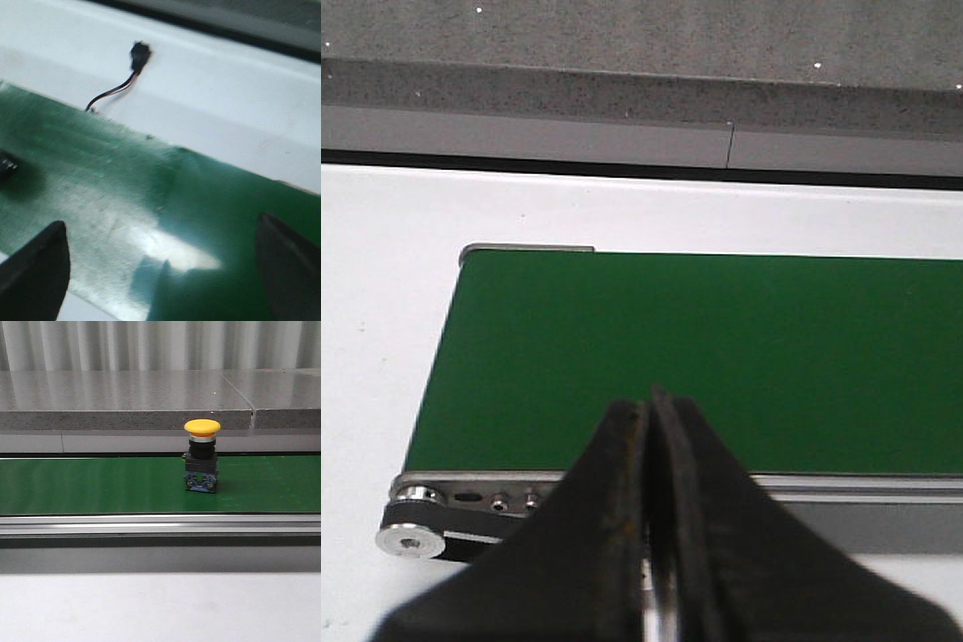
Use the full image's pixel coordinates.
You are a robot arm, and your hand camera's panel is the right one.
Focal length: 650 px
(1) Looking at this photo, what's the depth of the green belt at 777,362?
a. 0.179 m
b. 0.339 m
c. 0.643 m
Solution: b. 0.339 m
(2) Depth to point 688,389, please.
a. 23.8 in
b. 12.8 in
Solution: b. 12.8 in
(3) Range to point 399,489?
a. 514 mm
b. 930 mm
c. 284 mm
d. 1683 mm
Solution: c. 284 mm
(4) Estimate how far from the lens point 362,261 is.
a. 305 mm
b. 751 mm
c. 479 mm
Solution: c. 479 mm
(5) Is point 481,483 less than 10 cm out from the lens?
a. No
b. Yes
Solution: a. No
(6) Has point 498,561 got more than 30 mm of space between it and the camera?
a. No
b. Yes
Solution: b. Yes
